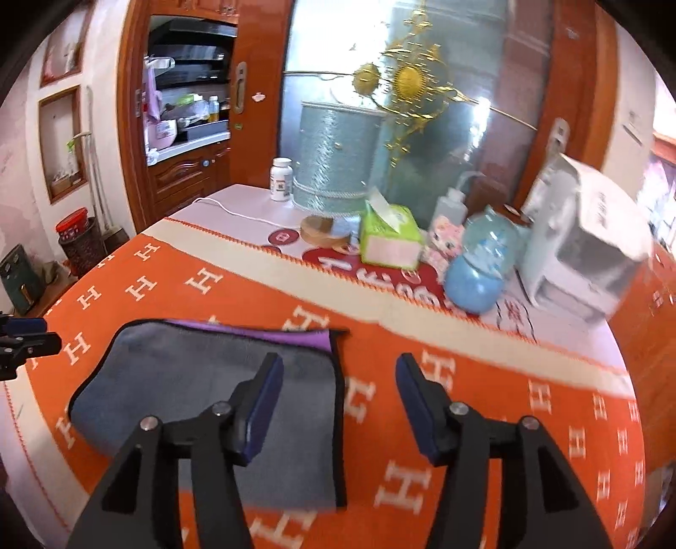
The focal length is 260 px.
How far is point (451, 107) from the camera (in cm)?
41.0
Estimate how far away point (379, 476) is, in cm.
19.1
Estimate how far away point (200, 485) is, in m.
0.040
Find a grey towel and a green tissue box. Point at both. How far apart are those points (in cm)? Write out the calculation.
Grey towel: at (167, 370), depth ≈ 22.8 cm
Green tissue box: at (385, 246), depth ≈ 41.1 cm
Offset across the image ≈ 30.7 cm
Depth offset = 41.1 − 22.8 = 18.3 cm
Total distance = √(offset across the image² + depth offset²) = √(30.7² + 18.3²) = 35.7 cm
